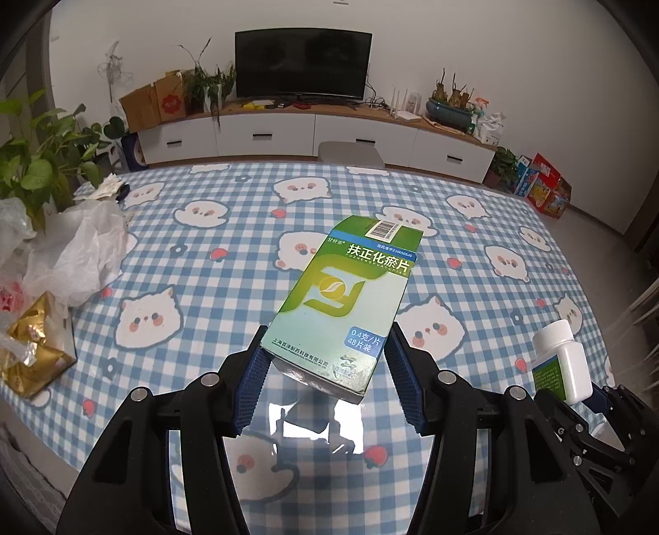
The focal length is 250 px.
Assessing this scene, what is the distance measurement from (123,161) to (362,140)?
1597mm

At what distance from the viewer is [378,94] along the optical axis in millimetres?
1221

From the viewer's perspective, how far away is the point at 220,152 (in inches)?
50.85

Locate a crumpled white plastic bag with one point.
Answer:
(78, 255)

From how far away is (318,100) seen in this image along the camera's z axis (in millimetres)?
1257

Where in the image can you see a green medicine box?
[350,301]

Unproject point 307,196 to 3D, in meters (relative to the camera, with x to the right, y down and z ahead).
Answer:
(-0.035, -0.126, 0.421)

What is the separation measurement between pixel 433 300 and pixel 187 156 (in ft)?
5.189

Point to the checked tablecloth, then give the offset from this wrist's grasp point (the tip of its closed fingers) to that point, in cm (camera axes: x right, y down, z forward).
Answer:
(206, 264), offset (-16.1, -4.3, 18.2)

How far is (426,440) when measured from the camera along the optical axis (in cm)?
19.7

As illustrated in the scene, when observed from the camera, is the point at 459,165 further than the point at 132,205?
Yes

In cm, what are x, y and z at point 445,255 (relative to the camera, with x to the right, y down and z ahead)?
(18.4, -2.3, 36.3)

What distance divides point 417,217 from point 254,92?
4.250 ft

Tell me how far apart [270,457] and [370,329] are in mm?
180

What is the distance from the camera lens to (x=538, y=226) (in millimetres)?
474

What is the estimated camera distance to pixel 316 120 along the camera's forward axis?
1.176 metres

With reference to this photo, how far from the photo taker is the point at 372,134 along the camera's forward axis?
4.058ft

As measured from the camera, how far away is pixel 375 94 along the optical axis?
4.018ft

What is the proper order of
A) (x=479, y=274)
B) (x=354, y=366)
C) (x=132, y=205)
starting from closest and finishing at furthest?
(x=354, y=366), (x=479, y=274), (x=132, y=205)
